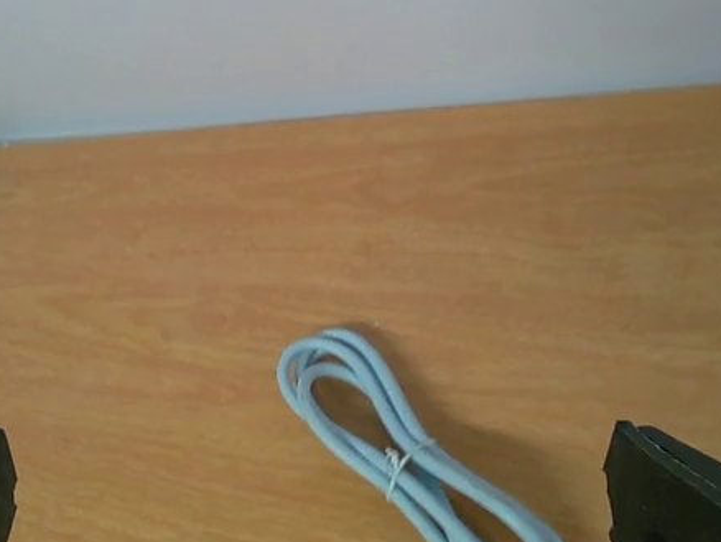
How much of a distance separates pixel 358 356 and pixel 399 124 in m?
0.189

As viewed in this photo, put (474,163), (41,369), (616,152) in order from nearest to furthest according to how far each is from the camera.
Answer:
(616,152)
(474,163)
(41,369)

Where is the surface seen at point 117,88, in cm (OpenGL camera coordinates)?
(-20.8, 15.6, -53.0)

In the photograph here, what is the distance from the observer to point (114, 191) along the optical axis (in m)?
0.537

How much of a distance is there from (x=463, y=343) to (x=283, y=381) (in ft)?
0.325

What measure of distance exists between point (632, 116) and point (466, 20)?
11.6 centimetres

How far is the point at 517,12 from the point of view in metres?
0.379

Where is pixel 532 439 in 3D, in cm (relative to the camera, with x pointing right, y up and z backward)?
(8.1, -7.9, -32.0)

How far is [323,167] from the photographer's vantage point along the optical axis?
46.6 centimetres

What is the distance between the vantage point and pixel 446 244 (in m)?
0.395

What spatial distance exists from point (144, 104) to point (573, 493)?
44.4 centimetres

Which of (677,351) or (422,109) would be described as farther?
(422,109)

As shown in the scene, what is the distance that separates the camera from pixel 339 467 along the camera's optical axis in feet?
1.124

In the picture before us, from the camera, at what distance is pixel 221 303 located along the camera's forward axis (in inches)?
16.88

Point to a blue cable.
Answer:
(423, 476)

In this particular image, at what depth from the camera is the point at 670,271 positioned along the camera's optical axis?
0.341 meters

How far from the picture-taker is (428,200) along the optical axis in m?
0.417

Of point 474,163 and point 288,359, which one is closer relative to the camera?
point 288,359
